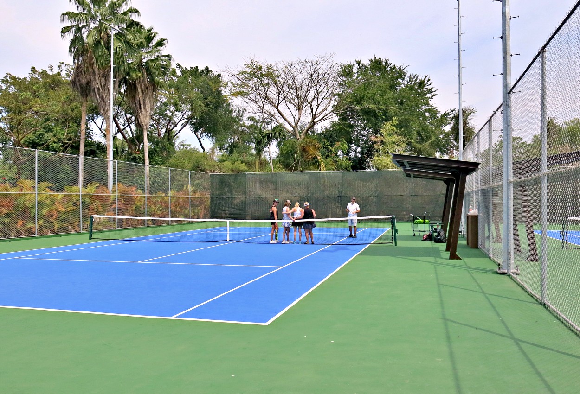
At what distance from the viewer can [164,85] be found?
38.3 meters

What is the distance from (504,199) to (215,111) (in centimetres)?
4255

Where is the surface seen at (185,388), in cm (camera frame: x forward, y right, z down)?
(432, -92, 168)

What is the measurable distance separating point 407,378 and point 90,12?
2916 centimetres

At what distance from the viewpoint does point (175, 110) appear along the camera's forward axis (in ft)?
155

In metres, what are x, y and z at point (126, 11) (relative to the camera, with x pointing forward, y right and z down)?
(29.34, -9.72, -11.05)

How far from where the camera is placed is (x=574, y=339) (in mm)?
5566

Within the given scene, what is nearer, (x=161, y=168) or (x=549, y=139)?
(x=549, y=139)

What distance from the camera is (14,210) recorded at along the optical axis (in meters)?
18.5

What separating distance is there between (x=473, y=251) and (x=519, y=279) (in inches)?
217

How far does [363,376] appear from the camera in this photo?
14.9 feet

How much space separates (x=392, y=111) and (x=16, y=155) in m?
32.8

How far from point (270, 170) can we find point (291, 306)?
3513 cm

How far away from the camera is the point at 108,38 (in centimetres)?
2811

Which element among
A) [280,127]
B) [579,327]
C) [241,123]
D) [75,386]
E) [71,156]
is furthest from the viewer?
[241,123]

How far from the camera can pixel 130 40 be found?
28766mm

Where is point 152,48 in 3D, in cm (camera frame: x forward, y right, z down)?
(3166, -882, -954)

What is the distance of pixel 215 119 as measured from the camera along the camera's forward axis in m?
49.9

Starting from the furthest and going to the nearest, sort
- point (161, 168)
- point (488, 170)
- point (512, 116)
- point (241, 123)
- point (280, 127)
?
point (241, 123)
point (280, 127)
point (161, 168)
point (488, 170)
point (512, 116)

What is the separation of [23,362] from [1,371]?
30 centimetres

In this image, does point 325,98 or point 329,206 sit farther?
point 325,98

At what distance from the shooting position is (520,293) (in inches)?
324

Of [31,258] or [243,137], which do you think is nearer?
[31,258]
